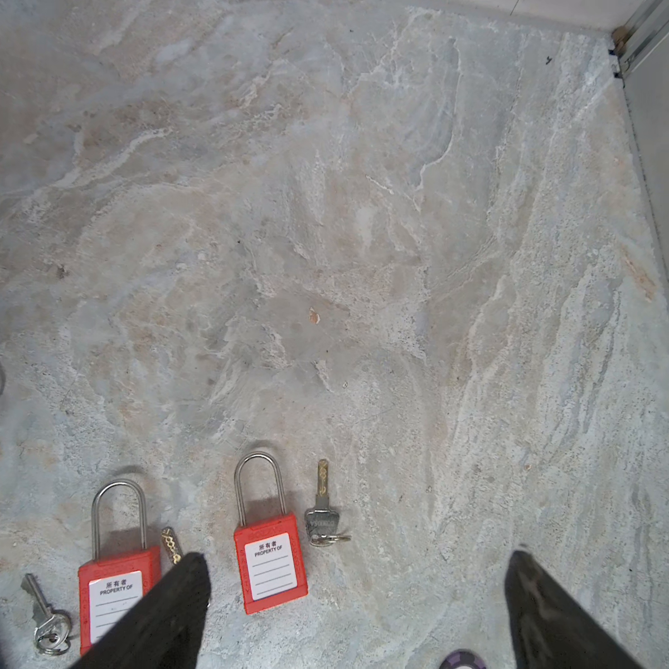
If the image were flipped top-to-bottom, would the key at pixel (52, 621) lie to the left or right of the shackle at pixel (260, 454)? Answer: Left
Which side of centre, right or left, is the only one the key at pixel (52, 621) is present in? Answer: Left
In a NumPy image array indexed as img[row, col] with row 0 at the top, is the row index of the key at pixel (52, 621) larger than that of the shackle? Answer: Yes
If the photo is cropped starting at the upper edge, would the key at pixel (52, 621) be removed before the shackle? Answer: No
